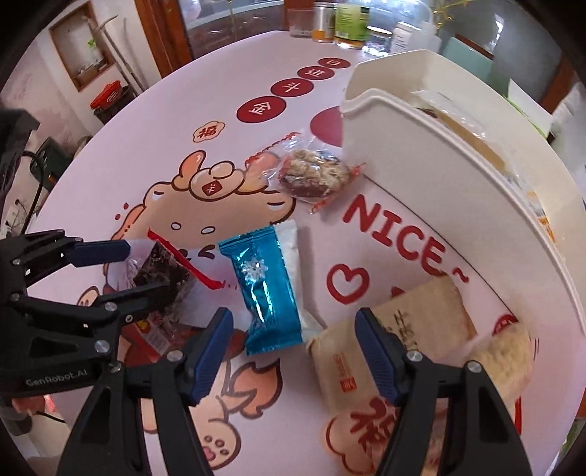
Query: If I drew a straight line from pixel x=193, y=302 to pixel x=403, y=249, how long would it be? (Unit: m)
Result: The distance from pixel x=193, y=302 to pixel x=403, y=249 is 0.161 meters.
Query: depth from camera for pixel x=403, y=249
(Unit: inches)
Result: Looking through the camera, pixel x=403, y=249 is about 6.2 inches away.
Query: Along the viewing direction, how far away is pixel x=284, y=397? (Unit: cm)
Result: The camera sees pixel x=284, y=397 at a depth of 12.4 centimeters.
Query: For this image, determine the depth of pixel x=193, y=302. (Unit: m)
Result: In camera coordinates, pixel x=193, y=302 has a depth of 0.146 meters.
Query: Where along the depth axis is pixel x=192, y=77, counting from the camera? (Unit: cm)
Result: Looking through the camera, pixel x=192, y=77 is about 27.9 centimeters away.
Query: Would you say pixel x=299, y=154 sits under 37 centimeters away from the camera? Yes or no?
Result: Yes.
